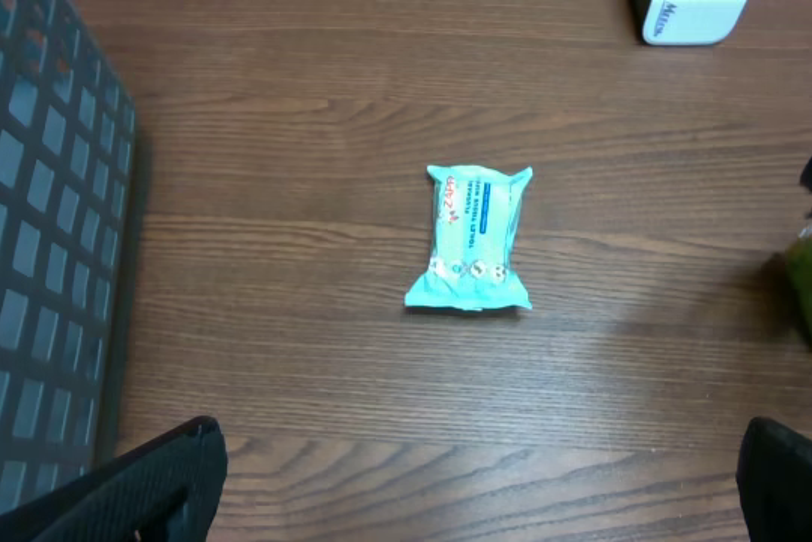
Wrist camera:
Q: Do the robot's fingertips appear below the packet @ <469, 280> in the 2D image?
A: yes
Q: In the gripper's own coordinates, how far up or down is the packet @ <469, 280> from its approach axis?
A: down by 8.3cm
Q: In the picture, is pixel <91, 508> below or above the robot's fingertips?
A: below
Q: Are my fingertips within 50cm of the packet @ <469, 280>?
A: yes
